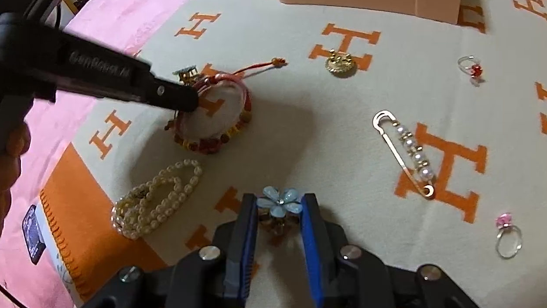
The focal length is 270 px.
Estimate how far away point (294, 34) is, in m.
0.210
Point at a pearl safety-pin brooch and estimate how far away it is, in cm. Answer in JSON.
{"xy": [407, 139], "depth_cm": 12.9}
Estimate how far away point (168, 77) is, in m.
0.232
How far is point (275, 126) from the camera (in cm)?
16.5
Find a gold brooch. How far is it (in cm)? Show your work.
Location: (341, 64)
Opposite edges: (326, 60), (356, 68)
Apparent size = sqrt((356 - 326)^2 + (68 - 60)^2) = 31 px
Actual size ≈ 2.1 cm
Depth = focal length * actual size / apparent size = 270 * 2.1 / 31 = 18.3 cm
